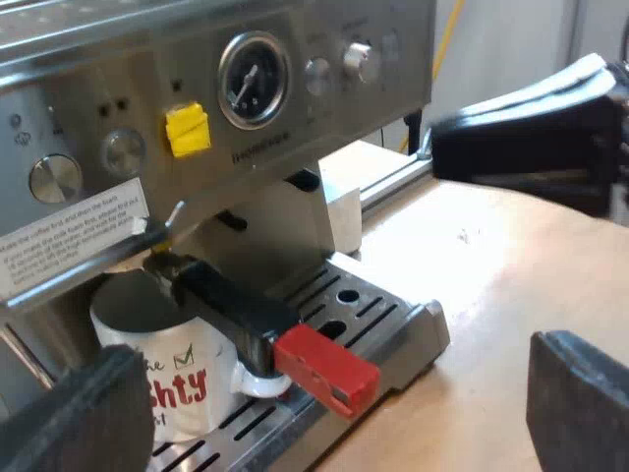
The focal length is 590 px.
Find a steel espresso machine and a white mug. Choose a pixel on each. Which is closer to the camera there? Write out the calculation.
Steel espresso machine: pixel (169, 127), depth ≈ 25.8 cm
White mug: pixel (198, 376), depth ≈ 37.3 cm
Comparison: 25.8 < 37.3
Closer to the camera: steel espresso machine
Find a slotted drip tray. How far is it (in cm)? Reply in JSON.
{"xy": [269, 435], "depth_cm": 39.8}
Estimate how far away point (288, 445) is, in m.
0.397
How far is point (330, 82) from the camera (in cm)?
33.0
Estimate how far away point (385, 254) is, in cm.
65.9
